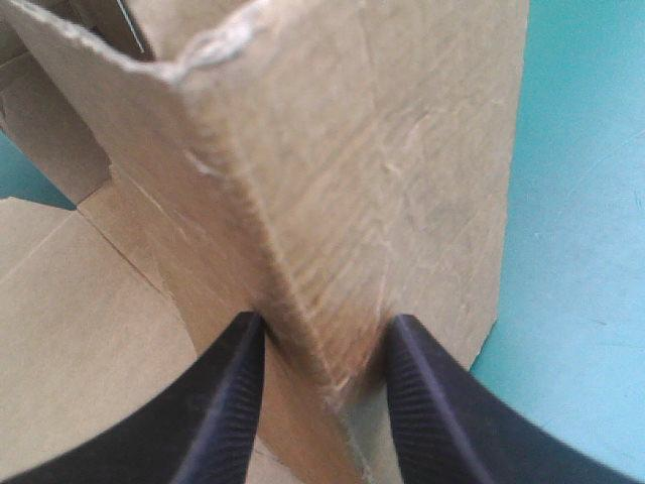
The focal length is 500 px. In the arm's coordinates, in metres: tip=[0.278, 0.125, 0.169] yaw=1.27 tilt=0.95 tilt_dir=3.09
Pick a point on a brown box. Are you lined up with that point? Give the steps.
Brown box: pixel (354, 152)
Going straight down, the gripper lands at: (326, 349)
Error right in the picture ≈ 0.020 m
Error up in the picture ≈ 0.020 m
Picture right, in the arm's axes = (cos(yaw), sin(yaw)) = (cos(1.27), sin(1.27)) = (0.296, 0.955)
Picture up, in the arm's axes = (-sin(yaw), cos(yaw)) = (-0.955, 0.296)
Move = error right × picture right + error up × picture up = 0.020 × (0.296, 0.955) + 0.020 × (-0.955, 0.296) = (-0.013, 0.025) m
Goal = tip + move = (0.278, 0.125) + (-0.013, 0.025) = (0.265, 0.150) m
Distance to move = √((-0.013)² + 0.025²) = 0.028 m
Lined up (within 0.02 m)? 0.028 ≥ 0.02, so no
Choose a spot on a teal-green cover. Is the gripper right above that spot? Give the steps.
Teal-green cover: pixel (585, 253)
Going straight down, the gripper lands at: (326, 349)
Error right in the picture ≈ 0.085 m
Error up in the picture ≈ 0.069 m
Picture right, in the arm's axes = (cos(yaw), sin(yaw)) = (cos(1.27), sin(1.27)) = (0.296, 0.955)
Picture up, in the arm's axes = (-sin(yaw), cos(yaw)) = (-0.955, 0.296)
Move = error right × picture right + error up × picture up = 0.085 × (0.296, 0.955) + 0.069 × (-0.955, 0.296) = (-0.041, 0.102) m
Goal = tip + move = (0.278, 0.125) + (-0.041, 0.102) = (0.237, 0.227) m
Distance to move = √((-0.041)² + 0.102²) = 0.110 m
Lined up (within 0.02 m)? 0.110 ≥ 0.02, so no
